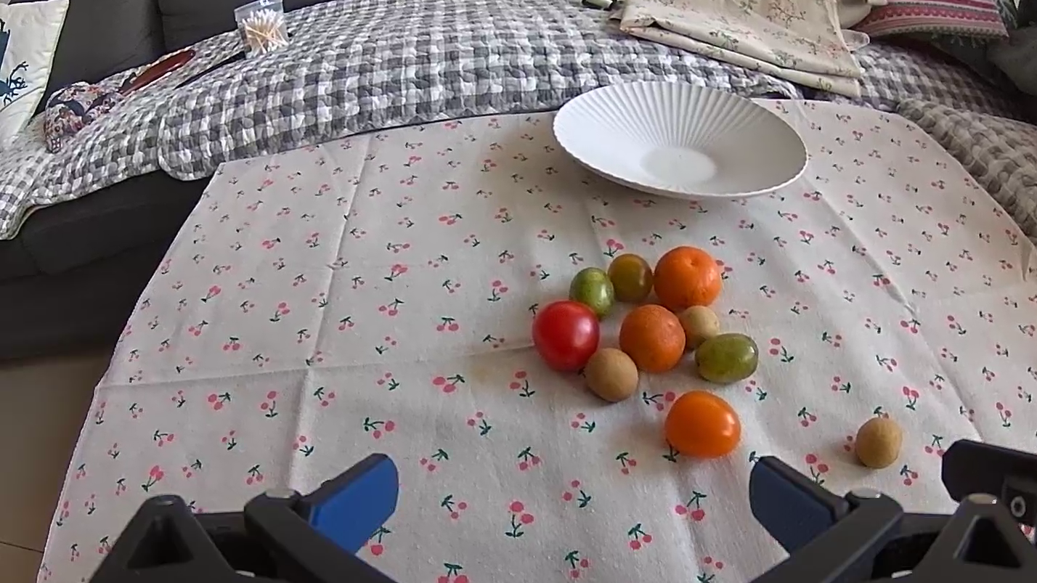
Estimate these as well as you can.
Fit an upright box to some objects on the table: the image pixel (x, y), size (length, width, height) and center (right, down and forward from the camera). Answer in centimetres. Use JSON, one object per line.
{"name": "orange tomato", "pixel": [701, 424], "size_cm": [3.5, 2.7, 2.4], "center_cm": [8.8, 6.8, 24.5]}
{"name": "orange tomato", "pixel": [652, 336], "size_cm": [3.2, 2.8, 2.9], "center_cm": [7.1, 2.9, 28.4]}
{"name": "red tomato", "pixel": [565, 334], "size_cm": [3.3, 3.2, 2.8], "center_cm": [2.6, 2.7, 29.2]}

